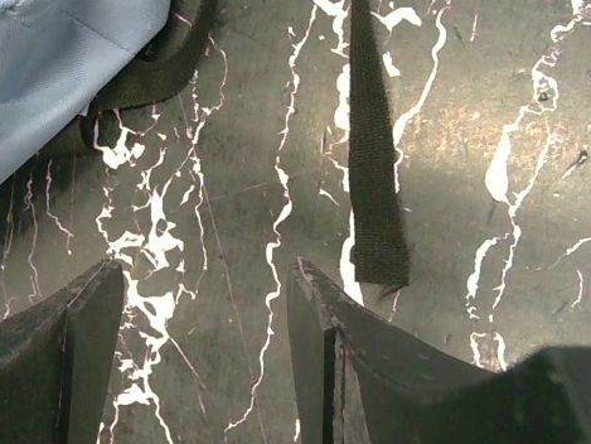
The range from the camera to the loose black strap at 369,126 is 247mm.
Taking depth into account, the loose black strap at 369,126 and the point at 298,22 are 59mm apart.
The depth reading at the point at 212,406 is 277mm.
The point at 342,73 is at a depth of 248mm.
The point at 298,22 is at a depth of 250mm.
